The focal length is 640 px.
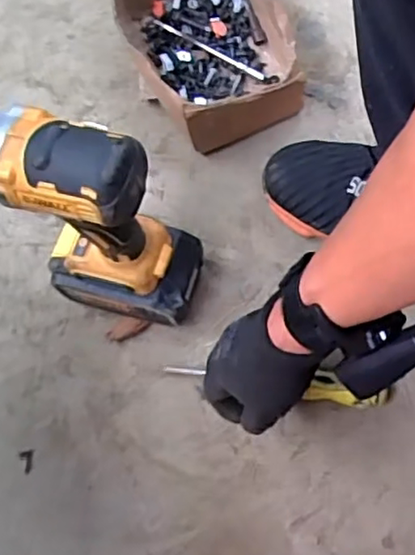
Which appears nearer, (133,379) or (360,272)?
(360,272)

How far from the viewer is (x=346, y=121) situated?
65.0 cm

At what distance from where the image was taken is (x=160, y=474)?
0.61 metres

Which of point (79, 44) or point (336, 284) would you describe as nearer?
point (336, 284)

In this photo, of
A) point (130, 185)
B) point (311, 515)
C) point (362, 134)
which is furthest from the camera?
point (362, 134)

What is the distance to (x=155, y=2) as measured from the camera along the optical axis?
702mm

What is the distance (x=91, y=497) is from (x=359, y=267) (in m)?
0.39

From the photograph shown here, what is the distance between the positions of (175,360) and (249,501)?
0.14m

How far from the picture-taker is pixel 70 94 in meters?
0.70

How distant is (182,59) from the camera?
2.254 ft

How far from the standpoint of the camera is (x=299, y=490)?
589 millimetres

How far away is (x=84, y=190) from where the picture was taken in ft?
1.31

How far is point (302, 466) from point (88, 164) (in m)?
0.35

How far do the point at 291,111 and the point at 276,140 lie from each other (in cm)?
3.8

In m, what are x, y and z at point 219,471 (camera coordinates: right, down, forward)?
(0.014, 0.169, 0.605)

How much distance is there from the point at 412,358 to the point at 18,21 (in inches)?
24.33

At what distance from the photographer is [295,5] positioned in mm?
683

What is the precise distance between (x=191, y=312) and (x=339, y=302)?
0.925 feet

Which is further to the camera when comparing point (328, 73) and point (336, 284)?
point (328, 73)

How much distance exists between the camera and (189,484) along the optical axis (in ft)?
1.99

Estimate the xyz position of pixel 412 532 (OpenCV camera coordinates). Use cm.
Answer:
(17.9, 21.6, 56.8)

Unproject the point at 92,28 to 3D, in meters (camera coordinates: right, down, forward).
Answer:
(-0.133, -0.289, 0.728)

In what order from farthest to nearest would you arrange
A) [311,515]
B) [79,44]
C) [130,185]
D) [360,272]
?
[79,44] → [311,515] → [130,185] → [360,272]
